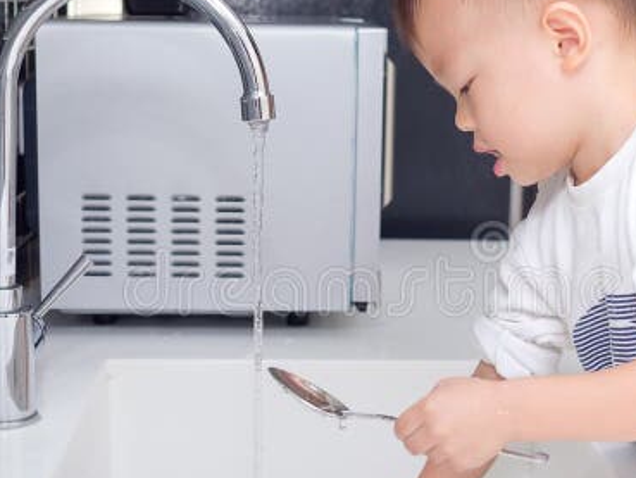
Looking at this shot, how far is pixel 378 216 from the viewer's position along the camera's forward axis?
1.27m

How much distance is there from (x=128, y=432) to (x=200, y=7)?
417 millimetres

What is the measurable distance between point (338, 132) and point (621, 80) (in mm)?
368

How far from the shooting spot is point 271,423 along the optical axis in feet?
4.08

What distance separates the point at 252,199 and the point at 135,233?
11cm

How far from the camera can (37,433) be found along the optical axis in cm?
100

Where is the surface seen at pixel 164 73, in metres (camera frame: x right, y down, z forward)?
(-0.13, -0.15, 1.22)

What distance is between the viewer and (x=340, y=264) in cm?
127

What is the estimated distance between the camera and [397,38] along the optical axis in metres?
1.74

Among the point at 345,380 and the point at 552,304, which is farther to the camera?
the point at 345,380

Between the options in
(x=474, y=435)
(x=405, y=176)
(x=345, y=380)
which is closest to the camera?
(x=474, y=435)

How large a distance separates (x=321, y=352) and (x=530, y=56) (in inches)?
16.7

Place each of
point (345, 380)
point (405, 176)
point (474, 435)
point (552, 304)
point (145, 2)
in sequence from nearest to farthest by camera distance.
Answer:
point (474, 435), point (552, 304), point (345, 380), point (145, 2), point (405, 176)

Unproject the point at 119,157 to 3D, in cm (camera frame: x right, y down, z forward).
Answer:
(-17, -7, 123)

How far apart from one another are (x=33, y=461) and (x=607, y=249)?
0.42 metres

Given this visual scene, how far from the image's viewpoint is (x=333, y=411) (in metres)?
0.97

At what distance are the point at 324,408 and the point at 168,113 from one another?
366 mm

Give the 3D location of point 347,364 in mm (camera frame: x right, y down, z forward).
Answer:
(26, 112, 1222)

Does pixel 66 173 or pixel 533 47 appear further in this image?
pixel 66 173

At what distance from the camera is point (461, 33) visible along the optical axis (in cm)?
93

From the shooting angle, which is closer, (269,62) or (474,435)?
(474,435)

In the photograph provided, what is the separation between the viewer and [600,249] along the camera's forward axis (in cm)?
95

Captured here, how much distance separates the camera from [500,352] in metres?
1.04
